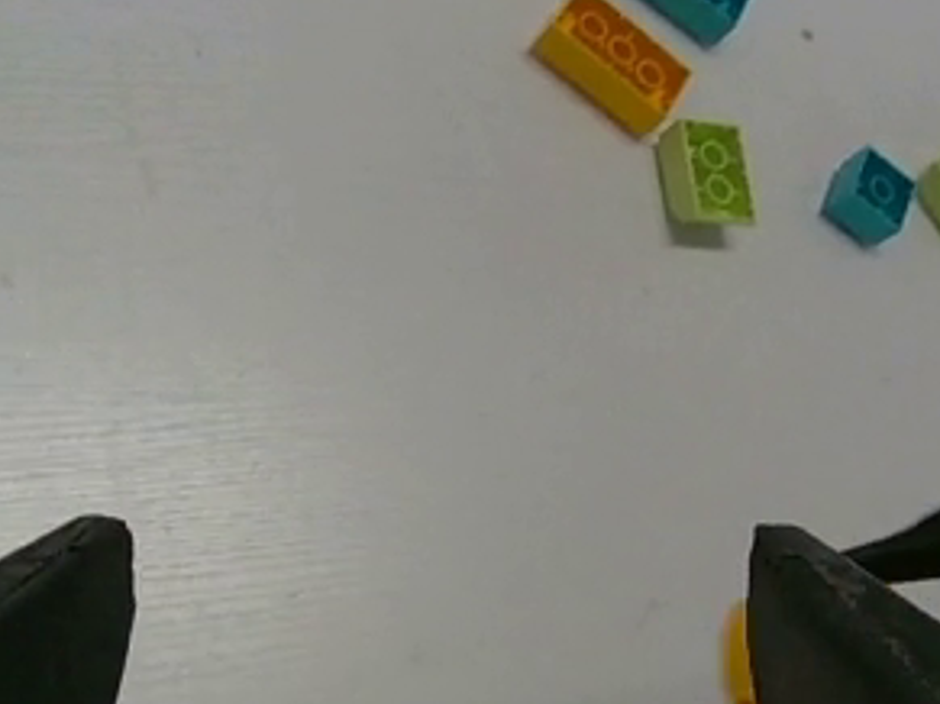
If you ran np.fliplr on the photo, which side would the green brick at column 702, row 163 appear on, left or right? Left
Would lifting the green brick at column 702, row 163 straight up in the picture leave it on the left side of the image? No
